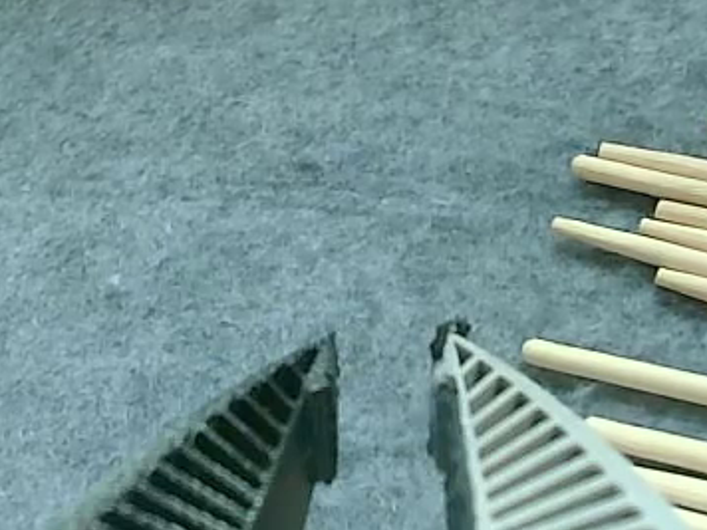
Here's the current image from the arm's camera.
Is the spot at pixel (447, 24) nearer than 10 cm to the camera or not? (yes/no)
No
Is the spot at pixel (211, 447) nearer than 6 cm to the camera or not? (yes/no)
No
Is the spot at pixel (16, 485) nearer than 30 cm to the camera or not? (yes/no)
Yes
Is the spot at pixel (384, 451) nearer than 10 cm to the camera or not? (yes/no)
No
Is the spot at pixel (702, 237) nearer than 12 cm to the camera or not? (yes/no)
No
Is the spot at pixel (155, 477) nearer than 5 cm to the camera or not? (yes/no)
No
